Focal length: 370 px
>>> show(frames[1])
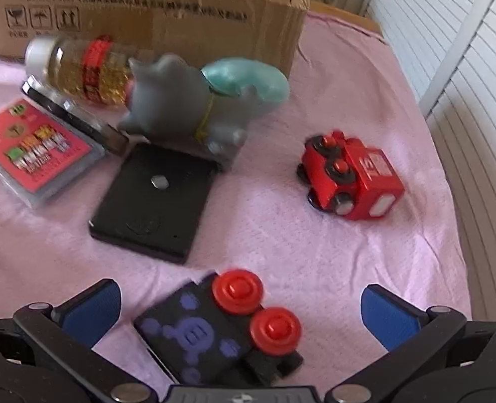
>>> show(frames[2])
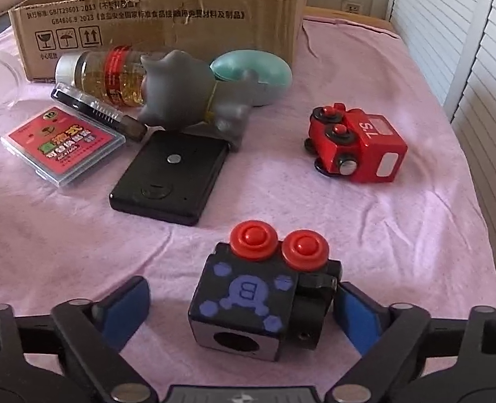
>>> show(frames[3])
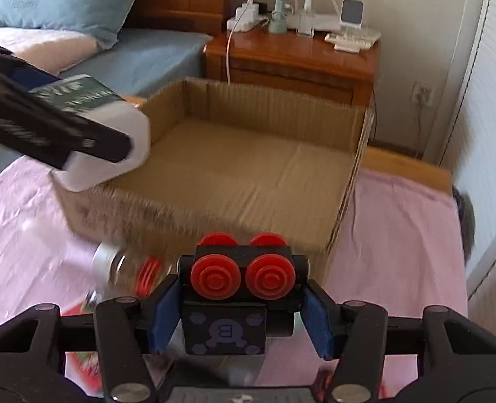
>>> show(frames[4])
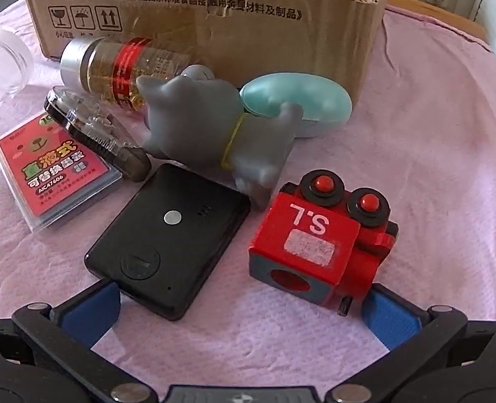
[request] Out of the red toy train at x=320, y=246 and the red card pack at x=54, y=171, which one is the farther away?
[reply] red card pack
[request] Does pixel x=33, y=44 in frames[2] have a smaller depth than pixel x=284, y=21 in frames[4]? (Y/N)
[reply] N
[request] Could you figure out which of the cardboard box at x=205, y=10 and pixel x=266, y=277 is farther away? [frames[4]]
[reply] cardboard box at x=205, y=10
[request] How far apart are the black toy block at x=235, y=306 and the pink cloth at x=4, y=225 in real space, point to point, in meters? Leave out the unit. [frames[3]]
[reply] 0.351
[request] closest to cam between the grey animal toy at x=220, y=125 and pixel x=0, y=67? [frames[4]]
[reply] grey animal toy at x=220, y=125
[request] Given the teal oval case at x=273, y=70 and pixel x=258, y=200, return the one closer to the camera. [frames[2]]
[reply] pixel x=258, y=200
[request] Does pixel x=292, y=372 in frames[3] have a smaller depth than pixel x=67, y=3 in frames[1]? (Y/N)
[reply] N
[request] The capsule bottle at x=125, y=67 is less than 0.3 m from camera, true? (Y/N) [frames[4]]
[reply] Y
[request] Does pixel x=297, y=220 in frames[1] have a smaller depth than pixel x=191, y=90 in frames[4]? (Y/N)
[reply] N
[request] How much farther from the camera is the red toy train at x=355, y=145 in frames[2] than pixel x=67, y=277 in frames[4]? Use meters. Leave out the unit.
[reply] 0.051
